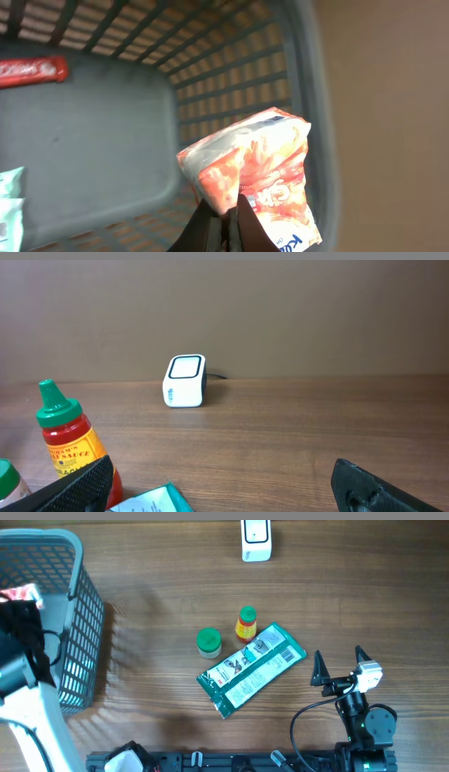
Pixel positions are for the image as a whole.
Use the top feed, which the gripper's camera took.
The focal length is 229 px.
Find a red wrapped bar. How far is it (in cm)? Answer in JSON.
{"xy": [31, 70], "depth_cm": 25.9}
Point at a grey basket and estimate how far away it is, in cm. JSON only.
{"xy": [280, 78], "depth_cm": 28.5}
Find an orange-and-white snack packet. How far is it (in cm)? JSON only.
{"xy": [253, 168], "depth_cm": 9.9}
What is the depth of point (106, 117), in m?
0.322
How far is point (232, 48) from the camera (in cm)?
31.4
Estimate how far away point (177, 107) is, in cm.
39.9
